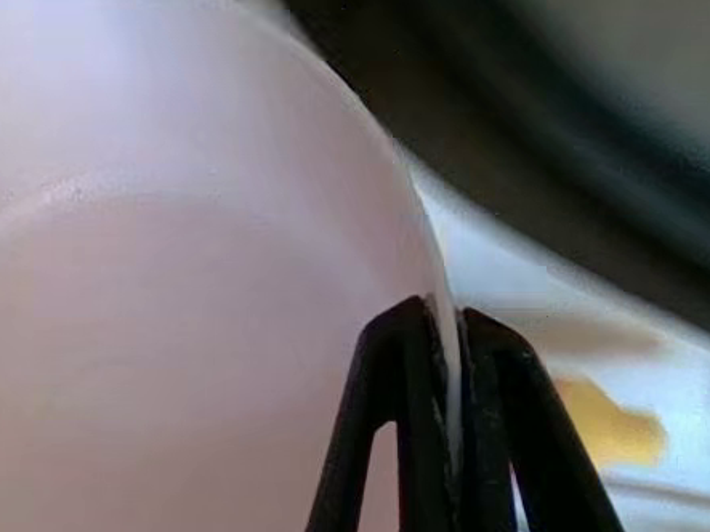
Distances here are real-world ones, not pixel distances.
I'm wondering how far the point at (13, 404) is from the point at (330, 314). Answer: 5.8 centimeters.
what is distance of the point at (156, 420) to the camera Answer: 17.0 centimeters.
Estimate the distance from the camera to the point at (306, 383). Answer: 16.4 centimeters.
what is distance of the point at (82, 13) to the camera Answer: 15.8 centimeters.
